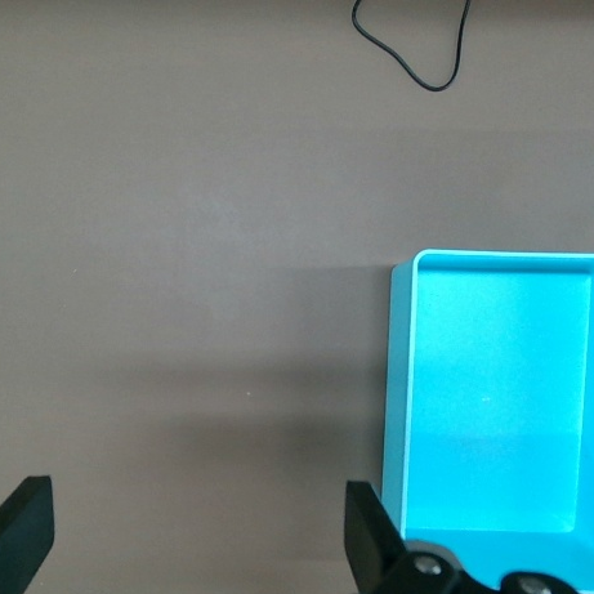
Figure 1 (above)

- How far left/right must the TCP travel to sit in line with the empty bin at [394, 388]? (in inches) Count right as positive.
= +7.0
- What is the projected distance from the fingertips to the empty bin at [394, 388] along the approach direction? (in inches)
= 13.6
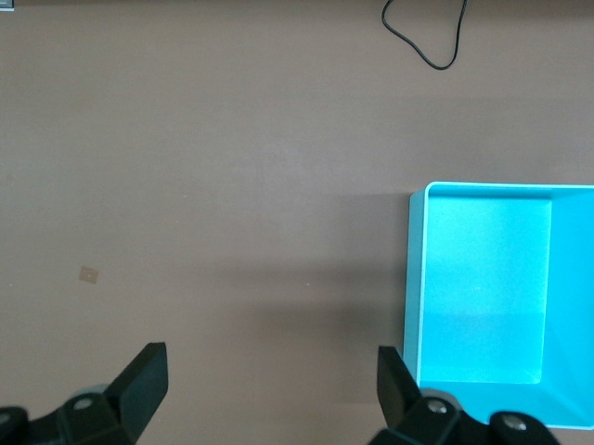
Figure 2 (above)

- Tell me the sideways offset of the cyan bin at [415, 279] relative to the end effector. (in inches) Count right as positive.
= +6.8
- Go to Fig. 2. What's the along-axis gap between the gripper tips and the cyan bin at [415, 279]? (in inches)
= 12.8
